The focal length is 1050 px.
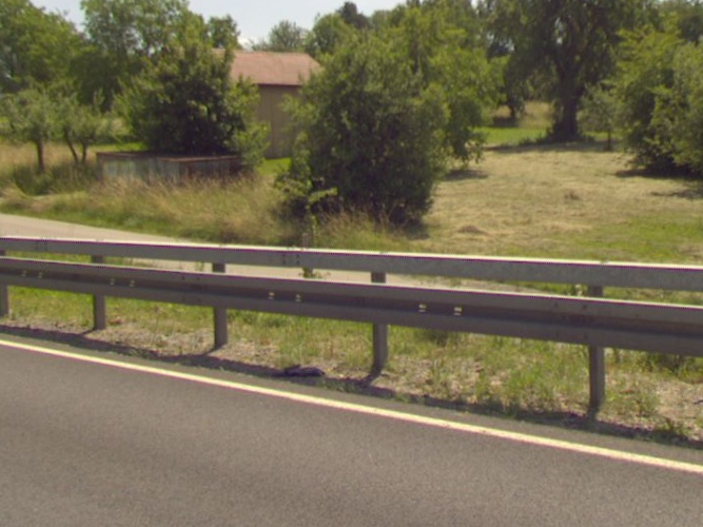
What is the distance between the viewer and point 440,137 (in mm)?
28217

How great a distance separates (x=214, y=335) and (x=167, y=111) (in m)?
24.5

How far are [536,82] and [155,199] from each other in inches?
1675

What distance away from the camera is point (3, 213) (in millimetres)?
36282

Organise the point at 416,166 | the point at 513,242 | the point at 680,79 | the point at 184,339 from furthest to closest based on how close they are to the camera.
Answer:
the point at 680,79 → the point at 416,166 → the point at 513,242 → the point at 184,339

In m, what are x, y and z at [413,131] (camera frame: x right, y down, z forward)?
(1.66, -3.40, 27.50)

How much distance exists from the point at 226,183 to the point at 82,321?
19319 millimetres

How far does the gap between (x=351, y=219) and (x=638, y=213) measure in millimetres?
9859

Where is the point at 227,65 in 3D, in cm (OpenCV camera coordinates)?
(-427, -662, 3593)

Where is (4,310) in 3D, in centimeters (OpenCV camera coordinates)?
(-465, 60, 1438)

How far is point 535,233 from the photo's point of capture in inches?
1104

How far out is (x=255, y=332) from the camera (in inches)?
453

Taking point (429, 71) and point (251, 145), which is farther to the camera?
point (251, 145)

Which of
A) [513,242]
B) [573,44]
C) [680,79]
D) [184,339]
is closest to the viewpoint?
[184,339]

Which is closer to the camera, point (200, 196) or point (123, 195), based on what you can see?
point (200, 196)

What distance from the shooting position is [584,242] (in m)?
26.5

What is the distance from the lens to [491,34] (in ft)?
246

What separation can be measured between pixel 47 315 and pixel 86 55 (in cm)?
6913

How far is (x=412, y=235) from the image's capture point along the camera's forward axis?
2774 cm

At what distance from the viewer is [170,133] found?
36.3 metres

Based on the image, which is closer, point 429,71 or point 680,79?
point 429,71

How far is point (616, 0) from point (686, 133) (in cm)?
3211

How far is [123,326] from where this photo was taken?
12.1 metres
